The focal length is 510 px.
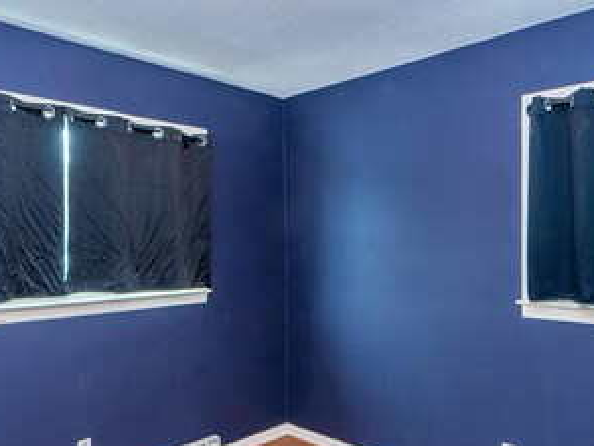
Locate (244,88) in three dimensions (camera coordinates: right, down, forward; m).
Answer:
(-0.37, -0.88, 3.59)

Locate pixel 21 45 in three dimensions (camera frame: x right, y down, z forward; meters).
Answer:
(-1.33, -0.83, 2.51)

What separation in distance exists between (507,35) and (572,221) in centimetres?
101

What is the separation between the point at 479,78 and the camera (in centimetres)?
288

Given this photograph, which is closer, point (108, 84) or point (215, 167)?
point (108, 84)

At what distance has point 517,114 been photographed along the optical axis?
8.95 feet

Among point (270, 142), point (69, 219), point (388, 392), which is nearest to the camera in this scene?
point (69, 219)

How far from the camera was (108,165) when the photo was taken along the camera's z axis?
273 centimetres

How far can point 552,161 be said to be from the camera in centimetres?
257

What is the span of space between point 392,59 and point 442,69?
0.30 m

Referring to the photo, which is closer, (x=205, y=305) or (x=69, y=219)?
(x=69, y=219)

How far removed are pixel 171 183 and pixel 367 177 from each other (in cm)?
122

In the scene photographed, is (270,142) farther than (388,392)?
Yes

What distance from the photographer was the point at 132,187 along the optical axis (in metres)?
2.82

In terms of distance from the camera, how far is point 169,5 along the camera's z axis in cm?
238

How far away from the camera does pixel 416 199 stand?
3086mm

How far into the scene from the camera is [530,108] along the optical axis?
2.66 m

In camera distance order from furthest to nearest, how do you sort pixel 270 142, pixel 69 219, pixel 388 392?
1. pixel 270 142
2. pixel 388 392
3. pixel 69 219

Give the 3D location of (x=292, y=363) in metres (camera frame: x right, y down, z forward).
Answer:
(-0.04, 1.05, 3.67)

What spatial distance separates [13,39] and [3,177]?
0.67 m

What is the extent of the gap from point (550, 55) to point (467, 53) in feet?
1.41

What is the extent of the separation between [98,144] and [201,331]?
1.27 meters

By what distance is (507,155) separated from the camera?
2747 mm
